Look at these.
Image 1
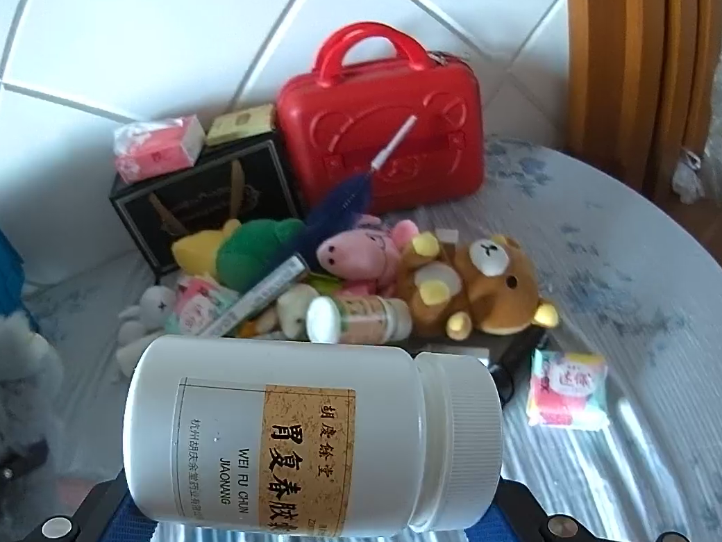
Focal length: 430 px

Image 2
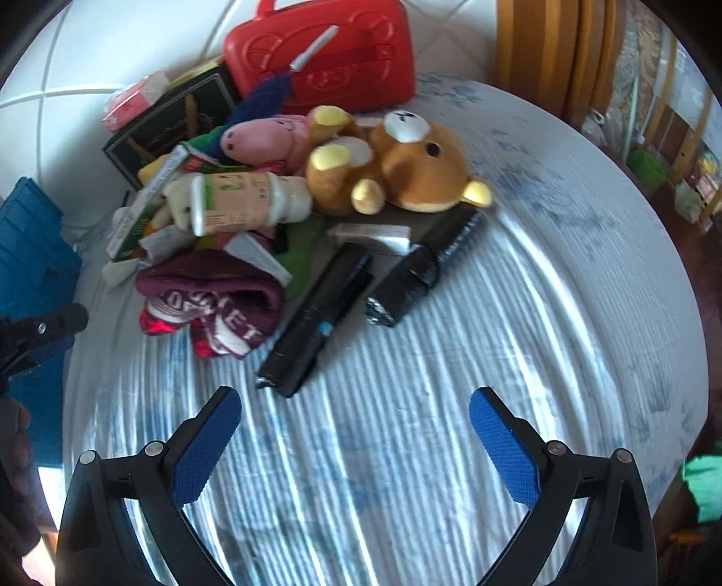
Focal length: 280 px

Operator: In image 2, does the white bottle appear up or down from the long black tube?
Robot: Up
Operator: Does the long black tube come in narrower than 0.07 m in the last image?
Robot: Yes
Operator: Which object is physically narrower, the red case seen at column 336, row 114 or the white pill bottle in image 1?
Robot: The white pill bottle
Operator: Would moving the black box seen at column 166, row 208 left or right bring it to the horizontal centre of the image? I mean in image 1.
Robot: Right
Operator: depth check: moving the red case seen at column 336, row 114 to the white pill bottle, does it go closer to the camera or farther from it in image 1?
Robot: Closer
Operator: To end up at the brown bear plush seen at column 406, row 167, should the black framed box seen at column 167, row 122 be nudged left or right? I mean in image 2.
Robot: Right
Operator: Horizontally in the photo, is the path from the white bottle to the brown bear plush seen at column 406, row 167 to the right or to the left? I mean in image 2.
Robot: Right
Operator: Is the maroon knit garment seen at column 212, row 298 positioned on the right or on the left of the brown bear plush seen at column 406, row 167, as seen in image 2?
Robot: Left
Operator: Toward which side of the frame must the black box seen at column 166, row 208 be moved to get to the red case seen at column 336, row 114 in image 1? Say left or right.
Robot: Right
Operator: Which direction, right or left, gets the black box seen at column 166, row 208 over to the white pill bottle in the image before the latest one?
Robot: Right
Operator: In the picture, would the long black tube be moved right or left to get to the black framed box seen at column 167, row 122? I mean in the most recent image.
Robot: Left
